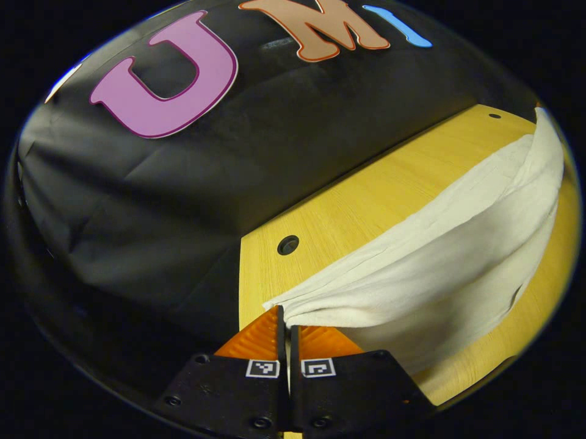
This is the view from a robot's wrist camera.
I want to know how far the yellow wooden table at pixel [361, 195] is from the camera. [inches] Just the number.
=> 17.7
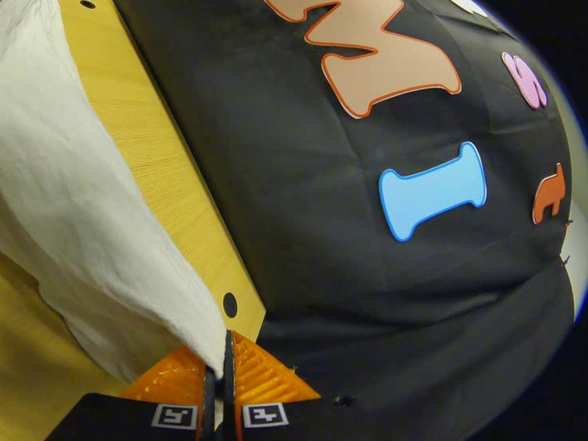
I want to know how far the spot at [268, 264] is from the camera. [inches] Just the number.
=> 23.8
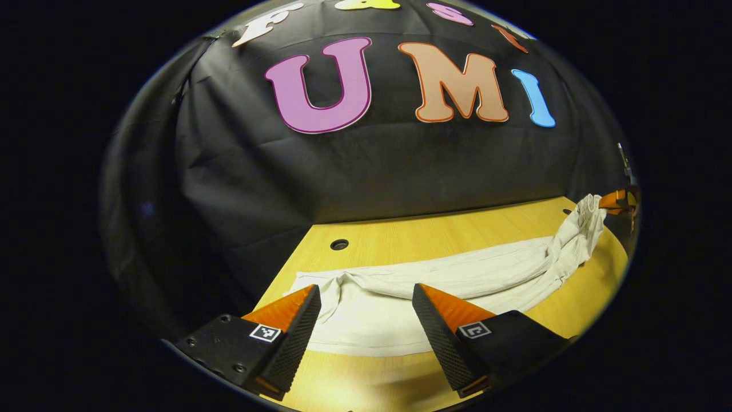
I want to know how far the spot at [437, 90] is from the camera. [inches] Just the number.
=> 13.9
